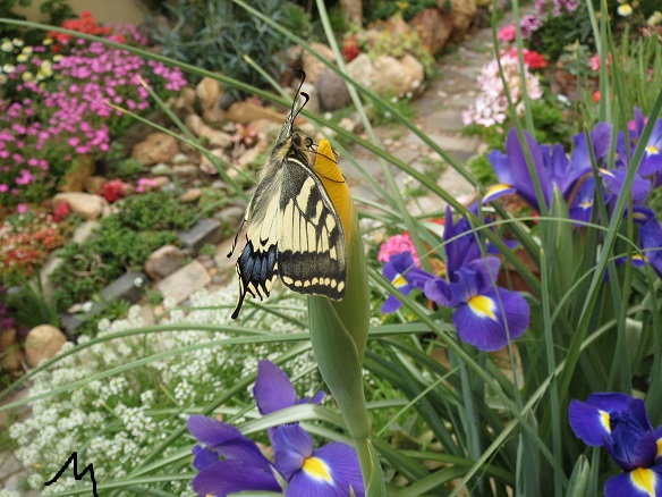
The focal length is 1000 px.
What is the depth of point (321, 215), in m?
0.259
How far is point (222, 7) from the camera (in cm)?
194.9
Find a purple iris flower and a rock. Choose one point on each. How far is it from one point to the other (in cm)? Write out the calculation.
Purple iris flower: at (476, 292), depth: about 46.5 cm
Rock: at (253, 114), depth: about 181.9 cm
Gap in the image plane: about 33.8 cm
Depth gap = 181.9 - 46.5 = 135.4 cm
Straight-line distance = sqrt(gap in the image plane^2 + depth gap^2) = sqrt(33.8^2 + 135.4^2) = 139.6 cm
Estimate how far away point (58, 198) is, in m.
1.408
